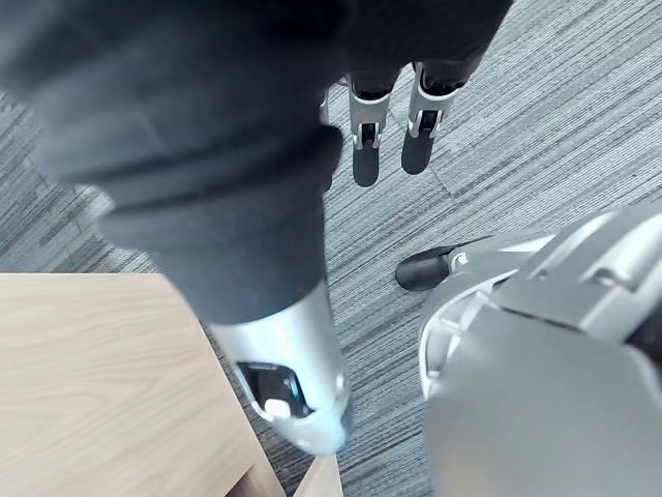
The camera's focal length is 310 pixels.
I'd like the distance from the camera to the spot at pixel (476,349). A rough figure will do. 4in.
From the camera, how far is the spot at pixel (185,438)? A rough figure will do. 20in.
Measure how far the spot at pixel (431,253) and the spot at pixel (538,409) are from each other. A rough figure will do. 19in.
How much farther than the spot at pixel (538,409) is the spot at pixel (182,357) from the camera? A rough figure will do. 21in.
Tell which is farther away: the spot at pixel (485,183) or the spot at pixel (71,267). The spot at pixel (71,267).
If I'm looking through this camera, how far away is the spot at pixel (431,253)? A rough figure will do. 21in.
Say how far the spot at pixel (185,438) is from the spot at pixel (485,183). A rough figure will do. 26in.
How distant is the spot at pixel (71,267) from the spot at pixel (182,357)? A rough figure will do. 19in.
